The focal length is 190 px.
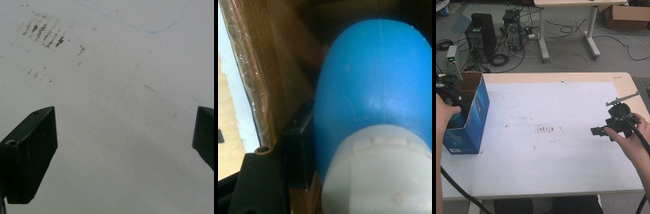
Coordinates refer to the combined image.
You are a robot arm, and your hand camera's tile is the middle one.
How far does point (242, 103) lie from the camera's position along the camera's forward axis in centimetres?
27.1

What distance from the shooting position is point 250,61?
0.249 ft

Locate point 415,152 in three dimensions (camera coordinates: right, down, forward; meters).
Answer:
(0.026, 0.013, 0.053)

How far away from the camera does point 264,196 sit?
0.179ft

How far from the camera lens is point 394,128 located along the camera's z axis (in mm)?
62

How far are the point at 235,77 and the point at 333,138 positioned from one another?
22.3 centimetres

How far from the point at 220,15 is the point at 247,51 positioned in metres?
0.208

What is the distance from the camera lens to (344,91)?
0.073 meters

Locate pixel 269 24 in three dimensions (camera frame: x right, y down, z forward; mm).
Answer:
(-25, -38, 93)

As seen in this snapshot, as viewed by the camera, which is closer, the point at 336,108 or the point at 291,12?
the point at 336,108

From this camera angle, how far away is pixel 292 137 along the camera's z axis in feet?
0.236

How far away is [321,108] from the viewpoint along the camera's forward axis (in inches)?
3.14

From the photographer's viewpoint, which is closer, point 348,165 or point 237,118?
point 348,165

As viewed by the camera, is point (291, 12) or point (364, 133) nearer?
point (364, 133)

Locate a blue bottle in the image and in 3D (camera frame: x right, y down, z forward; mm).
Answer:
[381,94], at (21, -5, 68)

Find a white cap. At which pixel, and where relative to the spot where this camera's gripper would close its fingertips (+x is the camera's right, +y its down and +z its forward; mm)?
[388,174], offset (-10, 10, -61)

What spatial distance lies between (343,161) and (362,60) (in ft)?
0.124

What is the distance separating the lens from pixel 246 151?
0.290 metres
